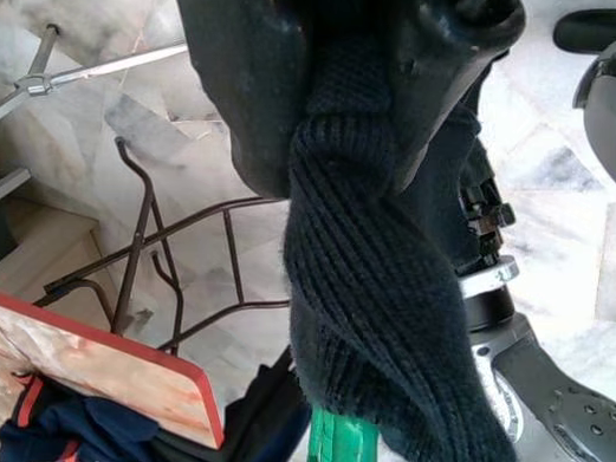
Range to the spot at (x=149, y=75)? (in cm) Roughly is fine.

114 centimetres

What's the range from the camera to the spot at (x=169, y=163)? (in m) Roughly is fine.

1.31 metres

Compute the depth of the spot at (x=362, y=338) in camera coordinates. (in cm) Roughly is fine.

6 centimetres

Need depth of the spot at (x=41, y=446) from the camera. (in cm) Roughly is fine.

73 centimetres

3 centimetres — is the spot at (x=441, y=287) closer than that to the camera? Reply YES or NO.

NO

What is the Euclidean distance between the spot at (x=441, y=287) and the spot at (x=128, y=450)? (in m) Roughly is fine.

0.82 metres

